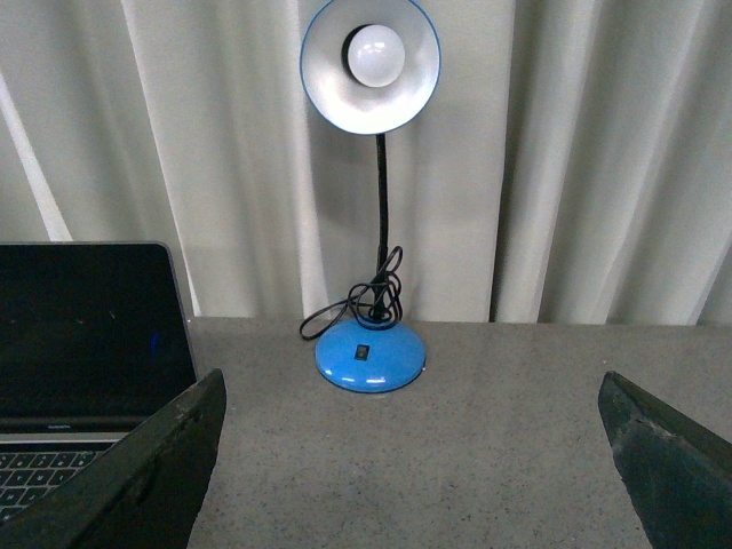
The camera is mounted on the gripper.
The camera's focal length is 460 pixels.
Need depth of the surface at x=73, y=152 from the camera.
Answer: 21.1 inches
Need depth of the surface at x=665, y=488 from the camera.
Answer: 3.1 inches
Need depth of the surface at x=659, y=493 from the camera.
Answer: 3.2 inches
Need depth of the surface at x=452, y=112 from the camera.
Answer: 20.0 inches
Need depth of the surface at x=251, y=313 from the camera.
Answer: 26.0 inches
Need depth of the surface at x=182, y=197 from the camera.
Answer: 21.9 inches
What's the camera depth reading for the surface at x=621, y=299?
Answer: 26.0 inches
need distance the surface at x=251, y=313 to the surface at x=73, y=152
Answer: 11.7 inches
